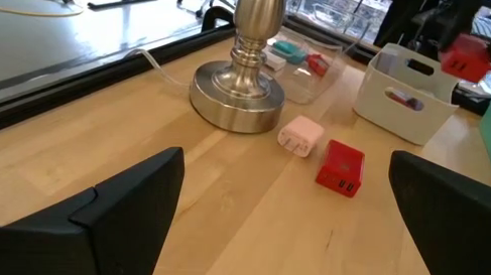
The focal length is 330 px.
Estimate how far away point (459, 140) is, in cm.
55.4
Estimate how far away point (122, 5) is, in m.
2.997
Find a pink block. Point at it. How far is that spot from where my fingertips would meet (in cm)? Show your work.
Where the fingertips would meet: at (285, 163), depth ≈ 11.0 cm
Pink block: at (299, 135), depth ≈ 39.3 cm
Ahead = object depth - fingertip depth = 39.3 - 11.0 = 28.3 cm
Right of the fingertips ≈ 4.4 cm
Down from the fingertips ≈ 1.6 cm
Straight-line distance = sqrt(ahead^2 + right^2 + down^2) = sqrt(28.3^2 + 4.4^2 + 1.6^2) = 28.7 cm
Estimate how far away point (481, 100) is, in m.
0.673
